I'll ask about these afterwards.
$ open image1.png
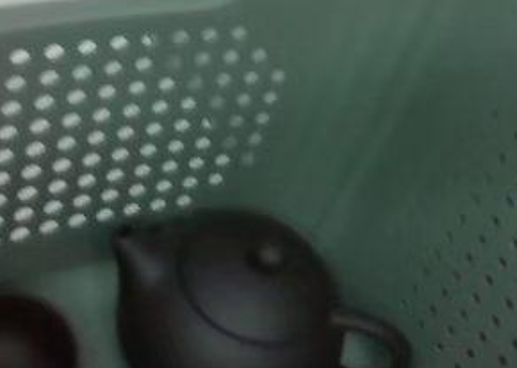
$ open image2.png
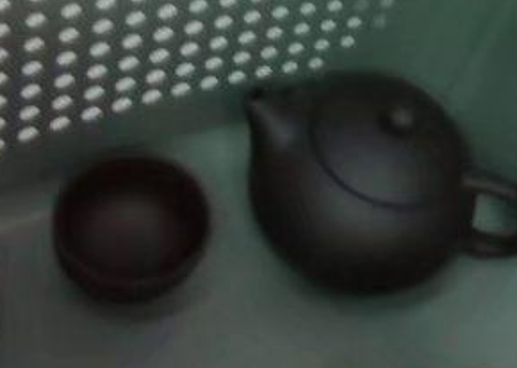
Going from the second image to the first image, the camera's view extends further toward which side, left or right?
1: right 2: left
1

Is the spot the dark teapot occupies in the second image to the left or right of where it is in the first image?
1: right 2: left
1

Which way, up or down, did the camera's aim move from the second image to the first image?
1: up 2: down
1

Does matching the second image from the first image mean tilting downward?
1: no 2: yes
2

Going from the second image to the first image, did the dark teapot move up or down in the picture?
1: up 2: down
2

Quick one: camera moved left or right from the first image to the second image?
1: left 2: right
1

